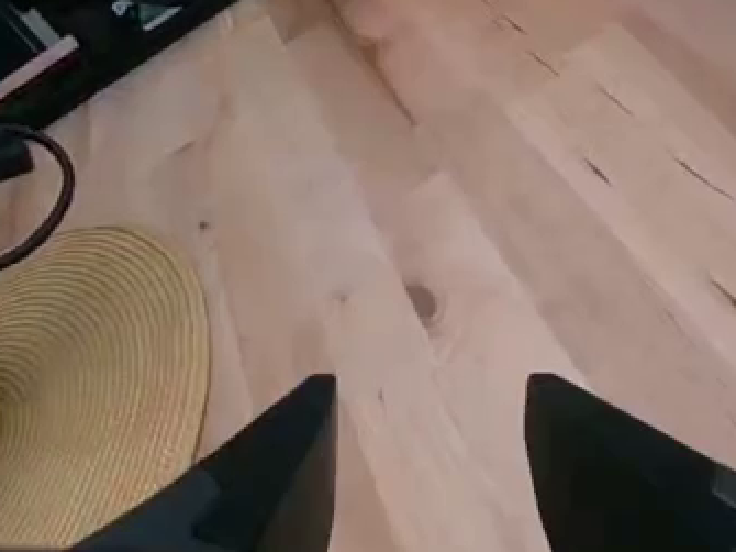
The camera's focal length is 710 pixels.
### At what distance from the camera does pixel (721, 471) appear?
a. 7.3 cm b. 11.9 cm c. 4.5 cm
a

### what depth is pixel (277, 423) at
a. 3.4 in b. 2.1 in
a

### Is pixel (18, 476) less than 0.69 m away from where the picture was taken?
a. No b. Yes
b

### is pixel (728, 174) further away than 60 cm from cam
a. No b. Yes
a

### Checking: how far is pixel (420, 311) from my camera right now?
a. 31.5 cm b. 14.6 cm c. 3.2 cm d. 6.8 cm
a

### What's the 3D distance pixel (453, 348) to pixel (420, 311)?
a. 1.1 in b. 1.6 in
a

